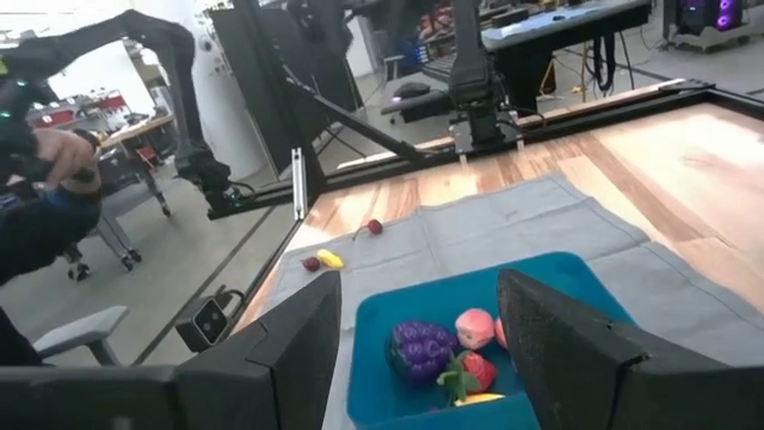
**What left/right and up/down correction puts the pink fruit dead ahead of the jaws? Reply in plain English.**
62 millimeters to the right and 133 millimeters down, roughly.

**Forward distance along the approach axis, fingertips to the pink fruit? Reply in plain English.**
About 162 millimeters.

